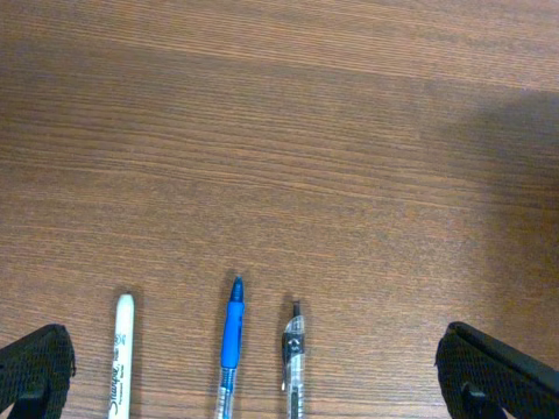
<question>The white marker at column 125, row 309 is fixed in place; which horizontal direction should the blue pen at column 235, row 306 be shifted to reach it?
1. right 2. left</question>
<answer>2.</answer>
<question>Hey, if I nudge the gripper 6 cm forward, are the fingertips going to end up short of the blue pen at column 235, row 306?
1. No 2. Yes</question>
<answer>2.</answer>
